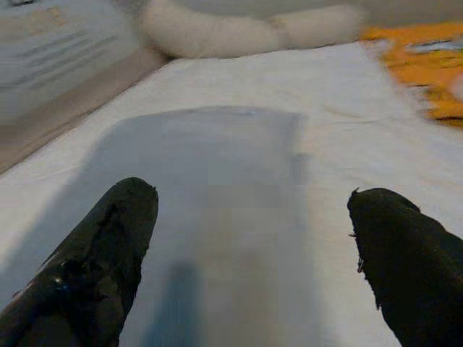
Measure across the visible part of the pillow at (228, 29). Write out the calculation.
Real size ≈ 70.0 cm
Edges: (143, 28), (358, 33)
Size in pixels = √((358 − 143)² + (33 − 28)²) = 215 px
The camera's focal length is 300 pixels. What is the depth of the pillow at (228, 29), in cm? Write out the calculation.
Depth = focal length × real size / size in pixels = 300 × 70.0 / 215 = 97.7 cm
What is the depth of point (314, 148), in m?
0.484
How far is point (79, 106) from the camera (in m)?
0.715
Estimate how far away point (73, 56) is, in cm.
71.5
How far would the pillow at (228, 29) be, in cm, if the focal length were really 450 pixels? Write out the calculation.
Depth = focal length × real size / size in pixels = 450 × 70.0 / 215 = 146.5 cm
